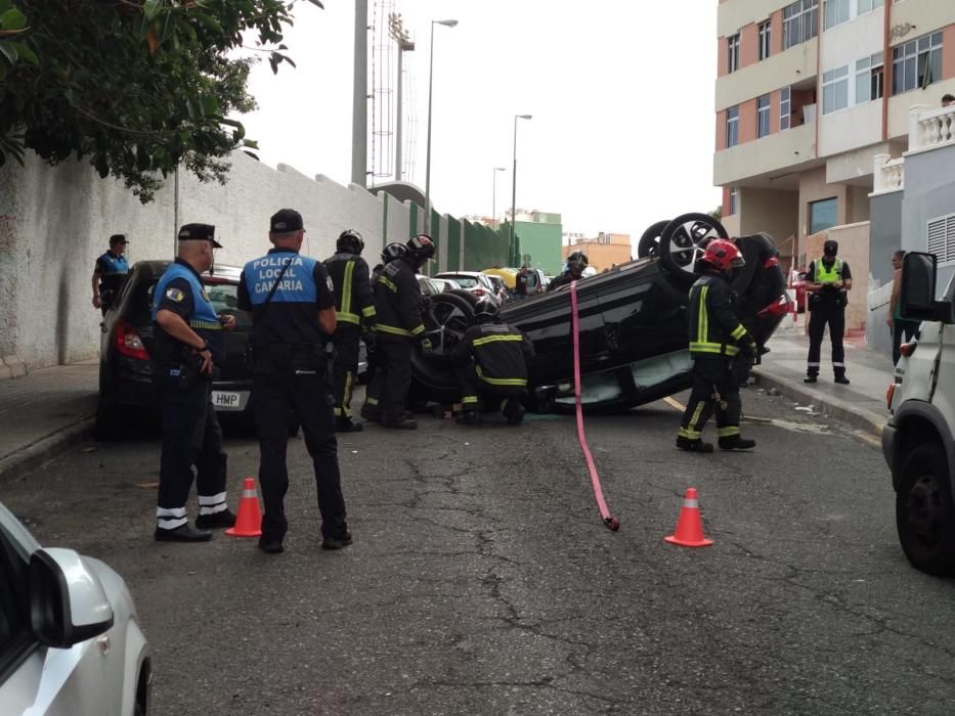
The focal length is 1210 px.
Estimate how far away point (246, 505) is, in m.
7.266
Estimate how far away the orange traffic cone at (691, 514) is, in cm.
697.7
